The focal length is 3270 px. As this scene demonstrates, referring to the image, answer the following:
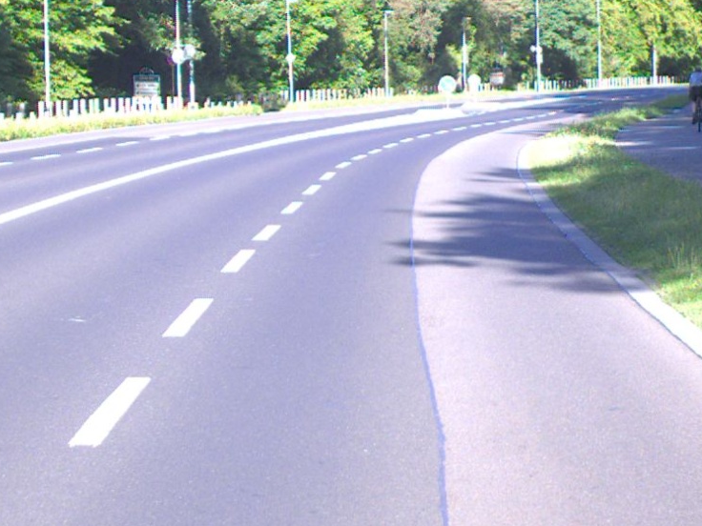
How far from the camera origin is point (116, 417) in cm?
1434

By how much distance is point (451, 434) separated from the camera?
1380 centimetres

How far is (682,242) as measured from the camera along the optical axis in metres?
27.9

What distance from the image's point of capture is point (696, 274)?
2379cm

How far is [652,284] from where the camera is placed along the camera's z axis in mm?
23494
